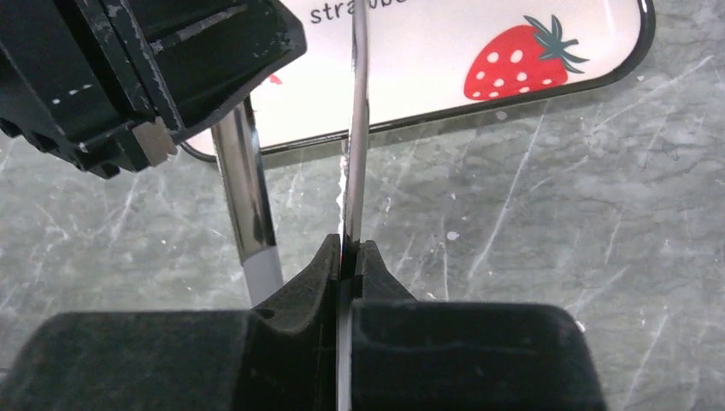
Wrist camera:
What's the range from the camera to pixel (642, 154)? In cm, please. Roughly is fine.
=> Approximately 26 centimetres.
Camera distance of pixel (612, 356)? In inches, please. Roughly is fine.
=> Approximately 10 inches.
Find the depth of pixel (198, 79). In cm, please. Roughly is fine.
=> That's 11 centimetres.
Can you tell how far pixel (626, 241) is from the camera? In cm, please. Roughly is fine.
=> Roughly 26 centimetres.
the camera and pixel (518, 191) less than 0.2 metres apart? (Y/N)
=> N
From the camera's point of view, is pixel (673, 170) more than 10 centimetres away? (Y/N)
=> Y
